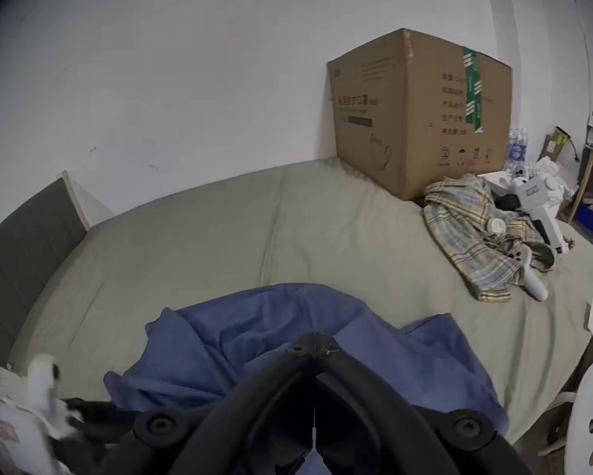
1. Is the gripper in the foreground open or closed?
It appears closed.
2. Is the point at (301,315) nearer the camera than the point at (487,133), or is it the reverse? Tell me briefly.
The nearer one is the point at (301,315).
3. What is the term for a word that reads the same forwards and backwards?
Such a word is called a palindrome.
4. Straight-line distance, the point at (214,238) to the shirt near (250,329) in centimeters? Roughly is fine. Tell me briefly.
Best guess: 33 centimetres.
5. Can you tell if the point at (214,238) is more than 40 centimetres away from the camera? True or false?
true
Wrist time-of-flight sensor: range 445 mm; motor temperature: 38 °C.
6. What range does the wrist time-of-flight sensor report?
The wrist time-of-flight sensor reports a range of 445 mm.
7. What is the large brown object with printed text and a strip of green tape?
It is a cardboard box.
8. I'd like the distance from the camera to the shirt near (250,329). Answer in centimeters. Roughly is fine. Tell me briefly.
29 centimetres.
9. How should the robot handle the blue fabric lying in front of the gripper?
It should pinch a fold of the fabric gently and lift it slowly, so that the fabric does not snag or pull on the sheet beneath.
